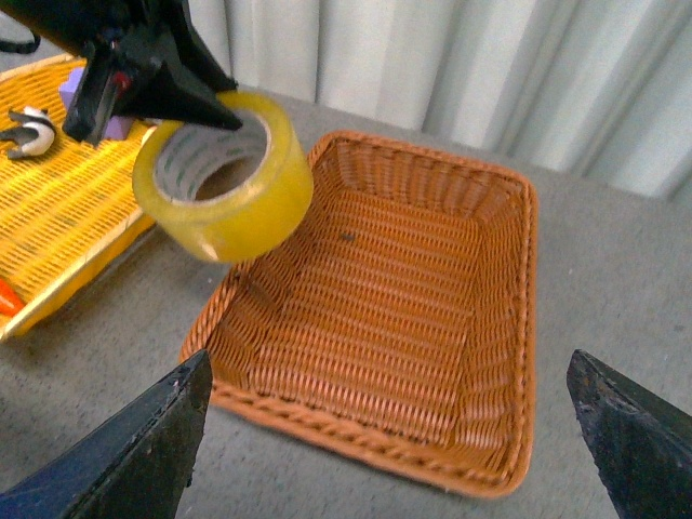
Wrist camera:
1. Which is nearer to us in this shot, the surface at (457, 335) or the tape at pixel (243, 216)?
the tape at pixel (243, 216)
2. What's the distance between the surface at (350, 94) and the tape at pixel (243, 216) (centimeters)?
about 46.4 centimeters
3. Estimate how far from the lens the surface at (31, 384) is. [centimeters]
about 33.4 centimeters
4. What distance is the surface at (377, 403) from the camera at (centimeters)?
about 34.1 centimeters
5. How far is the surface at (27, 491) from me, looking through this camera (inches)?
about 2.4 inches
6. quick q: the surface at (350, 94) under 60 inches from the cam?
yes
